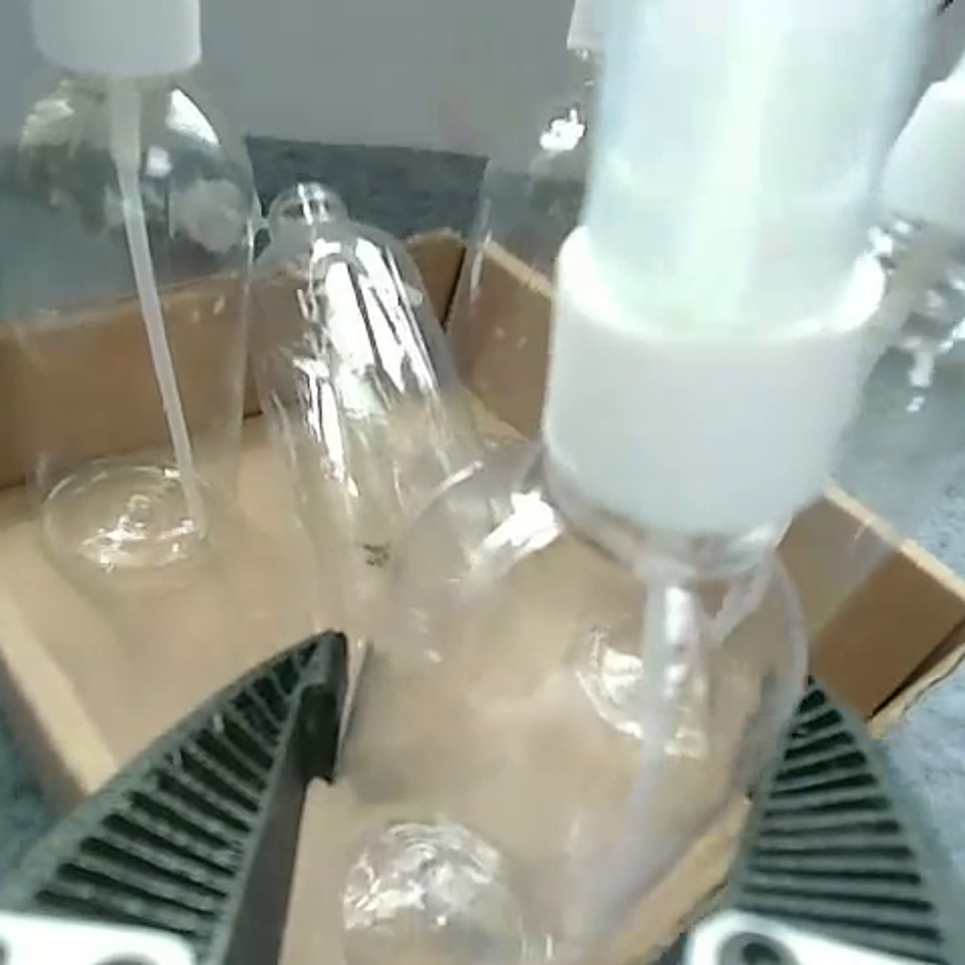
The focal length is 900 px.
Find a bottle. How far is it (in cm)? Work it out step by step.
Position in the image: (117, 181)
Edge pixels: (1, 289), (242, 289)
Size in the image = 242 - 1 = 241 px
Physical size ≈ 4.0 cm
Distance from the camera = focal length × physical size / size in the image = 900 × 4.0 / 241 = 14.9 cm
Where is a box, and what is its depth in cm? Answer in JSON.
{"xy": [91, 674], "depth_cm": 17.1}
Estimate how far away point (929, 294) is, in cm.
12.5
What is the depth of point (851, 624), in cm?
19.1
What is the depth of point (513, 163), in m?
0.179
